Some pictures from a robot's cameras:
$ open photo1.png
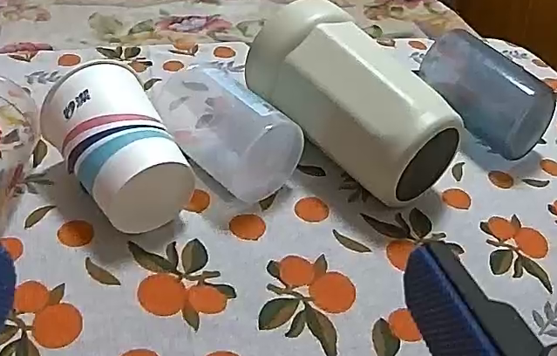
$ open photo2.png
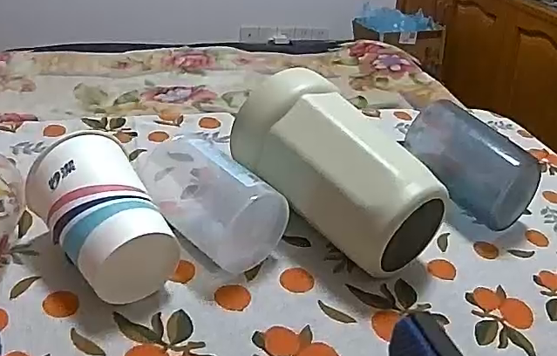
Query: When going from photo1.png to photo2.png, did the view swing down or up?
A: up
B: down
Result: A
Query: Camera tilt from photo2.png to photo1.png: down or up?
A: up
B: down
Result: B
